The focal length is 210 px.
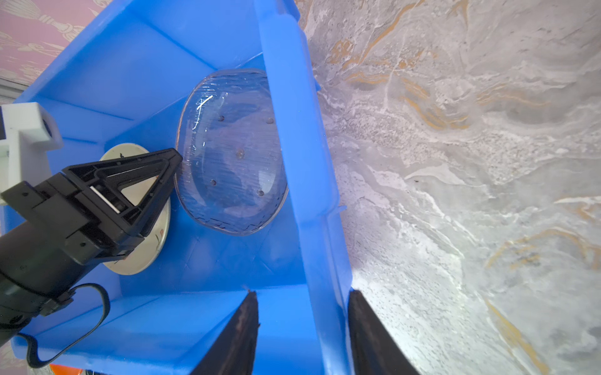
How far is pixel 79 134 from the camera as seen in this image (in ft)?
0.884

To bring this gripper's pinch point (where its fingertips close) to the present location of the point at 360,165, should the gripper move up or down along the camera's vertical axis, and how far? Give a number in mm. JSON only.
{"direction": "up", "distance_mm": 65}

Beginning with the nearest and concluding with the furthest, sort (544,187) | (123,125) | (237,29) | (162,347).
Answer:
(544,187) → (162,347) → (237,29) → (123,125)

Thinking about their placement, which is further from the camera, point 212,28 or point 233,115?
point 233,115

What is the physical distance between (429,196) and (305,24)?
7.15 inches

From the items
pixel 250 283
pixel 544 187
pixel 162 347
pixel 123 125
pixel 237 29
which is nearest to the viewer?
pixel 544 187

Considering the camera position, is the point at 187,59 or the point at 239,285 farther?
the point at 239,285

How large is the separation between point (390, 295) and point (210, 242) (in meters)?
0.187

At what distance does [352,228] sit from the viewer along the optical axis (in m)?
0.183

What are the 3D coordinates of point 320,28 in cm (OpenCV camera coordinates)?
(1.8, -13.4, 19.5)

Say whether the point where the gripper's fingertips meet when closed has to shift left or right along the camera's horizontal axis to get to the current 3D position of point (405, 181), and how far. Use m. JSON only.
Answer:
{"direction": "right", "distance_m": 0.082}

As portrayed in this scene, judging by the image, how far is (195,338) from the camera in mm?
158

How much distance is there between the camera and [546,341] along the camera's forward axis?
135 millimetres

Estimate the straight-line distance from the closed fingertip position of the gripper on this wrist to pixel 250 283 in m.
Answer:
0.139

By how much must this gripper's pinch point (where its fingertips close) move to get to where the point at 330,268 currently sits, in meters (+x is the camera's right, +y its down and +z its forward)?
(0.012, -0.017, -0.005)

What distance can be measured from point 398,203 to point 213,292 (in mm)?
210

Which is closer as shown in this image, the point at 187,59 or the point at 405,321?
the point at 405,321

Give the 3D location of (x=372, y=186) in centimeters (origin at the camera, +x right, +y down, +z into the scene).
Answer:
(6.1, 0.2, 17.6)

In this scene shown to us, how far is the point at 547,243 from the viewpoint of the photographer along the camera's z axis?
0.135 metres

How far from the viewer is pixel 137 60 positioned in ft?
0.613

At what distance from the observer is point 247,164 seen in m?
0.206

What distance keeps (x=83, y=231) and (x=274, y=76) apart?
0.176 m

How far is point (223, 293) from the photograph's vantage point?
0.735 ft

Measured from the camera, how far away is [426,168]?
6.34 inches

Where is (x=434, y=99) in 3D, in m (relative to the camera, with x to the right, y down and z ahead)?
(0.102, -0.059, 0.159)

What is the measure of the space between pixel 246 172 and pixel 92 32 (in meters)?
0.149

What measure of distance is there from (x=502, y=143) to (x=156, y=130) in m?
0.351
